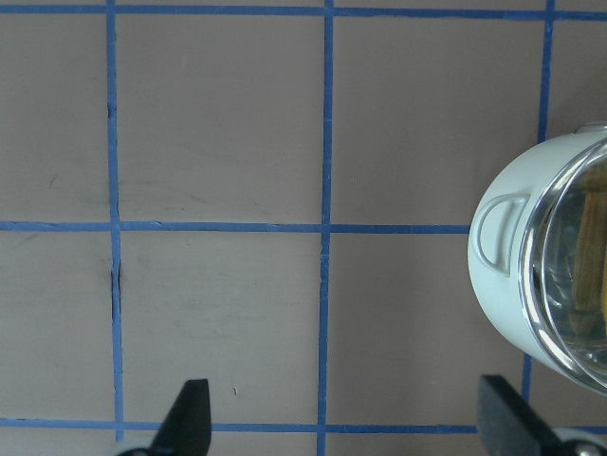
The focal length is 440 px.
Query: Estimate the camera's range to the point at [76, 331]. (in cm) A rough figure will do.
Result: Looks like 52 centimetres.
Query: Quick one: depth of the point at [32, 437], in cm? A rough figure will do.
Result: It's roughly 53 centimetres from the lens.
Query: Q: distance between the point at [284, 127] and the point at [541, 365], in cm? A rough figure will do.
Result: About 41 centimetres apart.
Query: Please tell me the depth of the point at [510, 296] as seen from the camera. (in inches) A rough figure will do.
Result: It's roughly 16 inches from the lens.
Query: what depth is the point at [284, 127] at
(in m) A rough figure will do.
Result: Approximately 0.49 metres.
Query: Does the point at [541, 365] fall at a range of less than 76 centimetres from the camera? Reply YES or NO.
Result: YES
